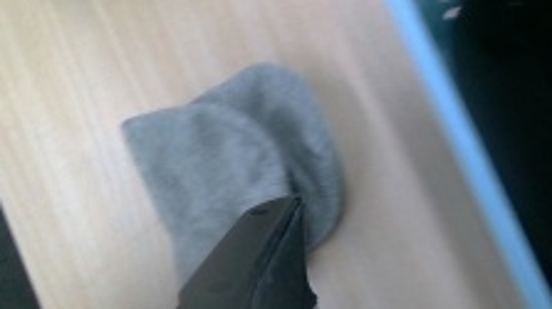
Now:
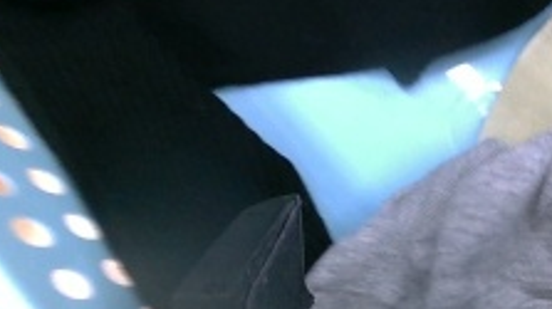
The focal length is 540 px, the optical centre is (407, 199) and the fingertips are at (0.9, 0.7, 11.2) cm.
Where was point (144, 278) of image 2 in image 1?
[551, 280]
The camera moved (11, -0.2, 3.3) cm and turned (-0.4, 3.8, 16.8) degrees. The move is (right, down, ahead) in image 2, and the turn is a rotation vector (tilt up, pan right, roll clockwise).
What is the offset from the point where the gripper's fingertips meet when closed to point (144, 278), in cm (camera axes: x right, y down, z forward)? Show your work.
In image 1: (551, 280)
Lens distortion: small
Without the rotation = (551, 280) rotated by (0.4, -3.8, -16.8) degrees = (530, 236)
Disparity in x = 530 - 144 = 386 px
Pixels from centre = 530 - 407 = 123 px
Depth = (focal length * move right - pixels from centre * move ahead) / disparity = (540 * 11 - 123 * 3.3) / 386 = (5940 - 405.9) / 386 = 5534.1 / 386 = 14.3 cm
Right of the camera = (x - centre x) * depth / focal length = (144 - 407) * 14.3 / 540 = -7.0 cm
Down from the camera = (y - centre y) * depth / focal length = (278 - 199) * 14.3 / 540 = 2.1 cm
Offset = (right, down, depth) - fingertips = (-7.0, 2.1, 14.3) - (0.9, 0.7, 11.2) = (-7.9, 1.4, 3.1) cm
Between the fingers? no
